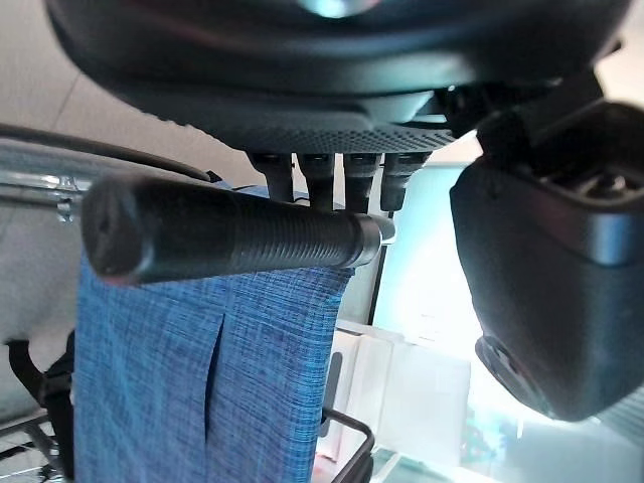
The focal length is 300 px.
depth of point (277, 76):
0.049 m.
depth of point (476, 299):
0.085 m.
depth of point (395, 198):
0.137 m.
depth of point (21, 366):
0.605 m.
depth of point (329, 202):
0.133 m.
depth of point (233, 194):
0.075 m.
